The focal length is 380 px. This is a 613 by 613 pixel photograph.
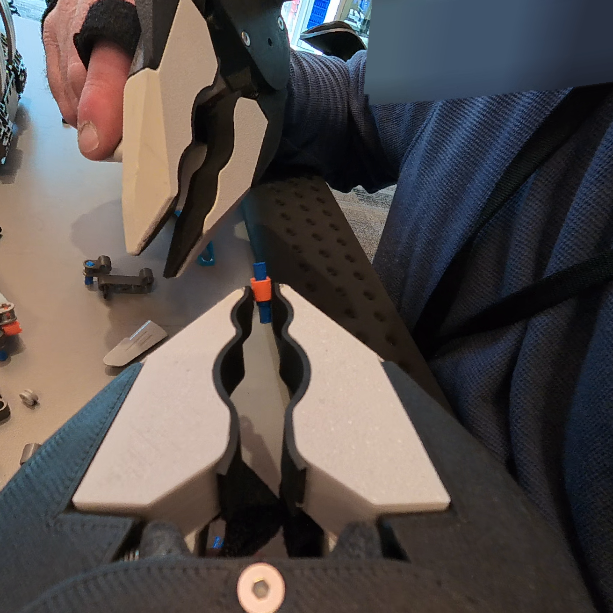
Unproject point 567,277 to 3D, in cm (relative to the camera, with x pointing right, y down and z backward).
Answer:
(11.4, -1.2, -18.5)

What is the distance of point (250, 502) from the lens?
0.168 metres

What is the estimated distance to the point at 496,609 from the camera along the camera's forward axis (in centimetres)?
5.2

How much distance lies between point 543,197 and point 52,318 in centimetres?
26.5

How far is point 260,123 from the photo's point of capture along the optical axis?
0.194m

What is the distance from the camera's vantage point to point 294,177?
0.382 m

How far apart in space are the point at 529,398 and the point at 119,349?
8.32 inches

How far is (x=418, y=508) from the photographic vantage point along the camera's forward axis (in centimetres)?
6.3

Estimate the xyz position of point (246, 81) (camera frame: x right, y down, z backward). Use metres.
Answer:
(-0.031, -0.108, -0.186)

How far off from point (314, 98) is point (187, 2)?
8.61 inches

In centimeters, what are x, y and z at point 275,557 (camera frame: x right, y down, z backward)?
(-1.5, 10.9, -15.7)

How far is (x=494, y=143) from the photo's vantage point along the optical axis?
0.732ft

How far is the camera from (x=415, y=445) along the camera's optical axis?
7.5cm

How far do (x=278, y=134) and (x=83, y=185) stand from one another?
0.182m

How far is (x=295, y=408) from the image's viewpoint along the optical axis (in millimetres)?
81

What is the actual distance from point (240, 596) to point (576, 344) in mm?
196

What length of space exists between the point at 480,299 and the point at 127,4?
220mm

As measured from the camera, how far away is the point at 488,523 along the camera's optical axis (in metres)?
0.062
